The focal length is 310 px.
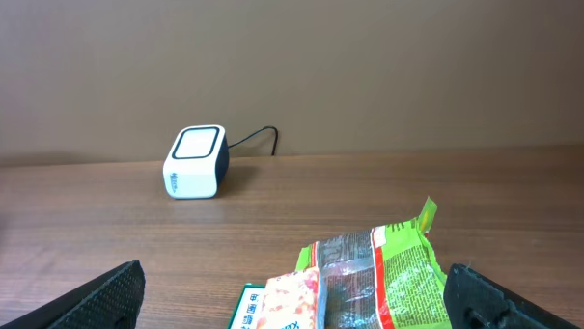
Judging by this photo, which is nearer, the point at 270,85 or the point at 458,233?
the point at 458,233

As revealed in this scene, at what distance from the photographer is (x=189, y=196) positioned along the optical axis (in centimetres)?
51.9

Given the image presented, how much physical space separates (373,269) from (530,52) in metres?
0.491

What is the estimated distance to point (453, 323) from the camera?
0.090m

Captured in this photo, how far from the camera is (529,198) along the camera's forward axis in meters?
0.430

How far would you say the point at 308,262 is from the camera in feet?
1.145

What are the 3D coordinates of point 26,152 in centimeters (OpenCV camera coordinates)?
(-62.4, -2.7, 73.3)

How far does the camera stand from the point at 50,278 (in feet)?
1.252

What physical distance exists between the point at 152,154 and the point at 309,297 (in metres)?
0.564

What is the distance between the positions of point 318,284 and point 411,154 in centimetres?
40.5

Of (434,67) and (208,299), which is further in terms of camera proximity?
(434,67)

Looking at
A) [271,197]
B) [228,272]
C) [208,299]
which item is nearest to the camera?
[208,299]

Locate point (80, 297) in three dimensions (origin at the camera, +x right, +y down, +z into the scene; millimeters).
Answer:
(-47, 30, 69)

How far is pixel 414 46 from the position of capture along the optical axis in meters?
0.530

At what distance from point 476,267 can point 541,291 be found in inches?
2.19

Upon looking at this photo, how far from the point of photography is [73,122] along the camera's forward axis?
680 mm

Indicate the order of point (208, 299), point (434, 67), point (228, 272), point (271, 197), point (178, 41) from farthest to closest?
point (178, 41) > point (434, 67) > point (271, 197) > point (228, 272) > point (208, 299)

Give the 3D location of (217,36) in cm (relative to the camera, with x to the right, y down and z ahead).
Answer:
(-13.4, -23.2, 56.3)

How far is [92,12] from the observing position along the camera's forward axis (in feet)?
1.866

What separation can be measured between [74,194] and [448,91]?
2.319 feet

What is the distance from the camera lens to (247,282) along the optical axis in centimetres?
34.5

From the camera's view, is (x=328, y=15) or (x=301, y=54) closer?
(x=328, y=15)

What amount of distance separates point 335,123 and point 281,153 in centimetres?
12.8
